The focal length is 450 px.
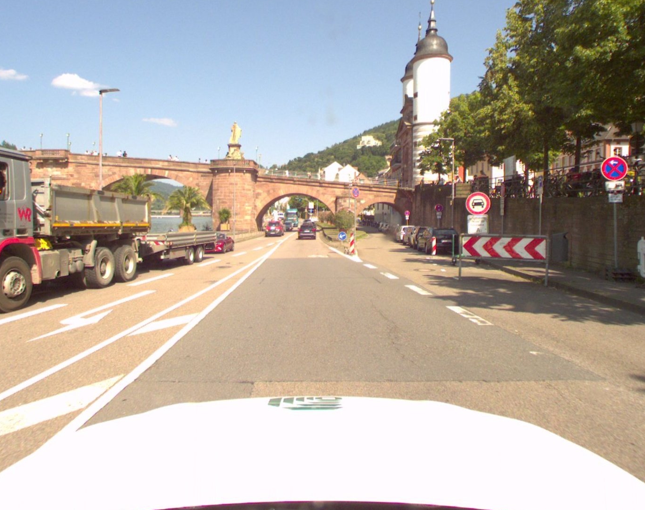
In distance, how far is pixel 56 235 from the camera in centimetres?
976

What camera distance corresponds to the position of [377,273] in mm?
14356

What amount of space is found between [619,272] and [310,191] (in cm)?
5478

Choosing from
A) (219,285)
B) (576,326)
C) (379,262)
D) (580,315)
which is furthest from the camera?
(379,262)

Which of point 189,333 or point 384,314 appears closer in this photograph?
point 189,333

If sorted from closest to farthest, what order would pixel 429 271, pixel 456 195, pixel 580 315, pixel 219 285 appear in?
pixel 580 315 → pixel 219 285 → pixel 429 271 → pixel 456 195

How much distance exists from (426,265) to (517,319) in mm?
9524

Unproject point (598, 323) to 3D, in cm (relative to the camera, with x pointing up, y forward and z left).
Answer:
(-101, 723, -416)

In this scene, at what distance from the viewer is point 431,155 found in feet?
153

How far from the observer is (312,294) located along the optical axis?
9992mm

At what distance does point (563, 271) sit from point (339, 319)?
9.26 m

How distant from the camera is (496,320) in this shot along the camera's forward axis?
24.1ft

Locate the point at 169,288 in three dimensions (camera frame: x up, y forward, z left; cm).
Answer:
(-82, 1146, 392)

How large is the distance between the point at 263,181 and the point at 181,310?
57.8 m

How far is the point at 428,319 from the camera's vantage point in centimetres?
740

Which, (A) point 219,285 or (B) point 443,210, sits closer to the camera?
(A) point 219,285

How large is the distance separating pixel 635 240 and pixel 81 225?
528 inches

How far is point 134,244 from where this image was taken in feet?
44.7

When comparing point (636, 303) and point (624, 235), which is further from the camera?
point (624, 235)

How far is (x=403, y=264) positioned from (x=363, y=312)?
989 cm

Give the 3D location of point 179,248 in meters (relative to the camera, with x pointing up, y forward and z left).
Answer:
(0.27, 17.35, 5.60)

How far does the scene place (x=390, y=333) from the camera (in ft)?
21.2

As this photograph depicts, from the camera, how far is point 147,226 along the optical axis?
14039 mm
